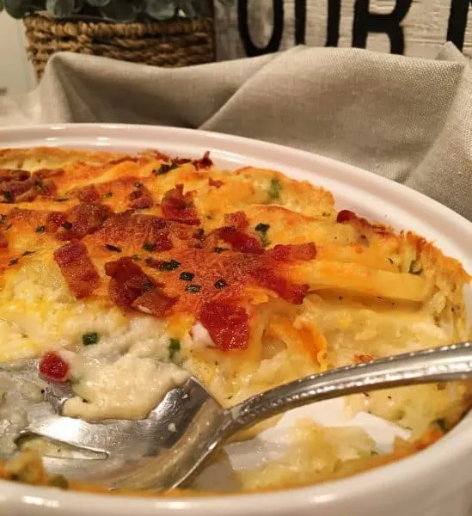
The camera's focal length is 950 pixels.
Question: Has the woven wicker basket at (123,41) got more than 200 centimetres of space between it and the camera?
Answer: no

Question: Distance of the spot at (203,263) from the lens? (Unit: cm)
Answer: I'd say 53.6 centimetres.

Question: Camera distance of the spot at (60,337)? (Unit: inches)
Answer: It's 19.6 inches away.

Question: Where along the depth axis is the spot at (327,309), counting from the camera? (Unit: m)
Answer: About 0.531 metres from the camera.

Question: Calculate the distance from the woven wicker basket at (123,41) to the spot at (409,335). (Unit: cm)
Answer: ~42.4 centimetres

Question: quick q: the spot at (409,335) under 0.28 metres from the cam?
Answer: no

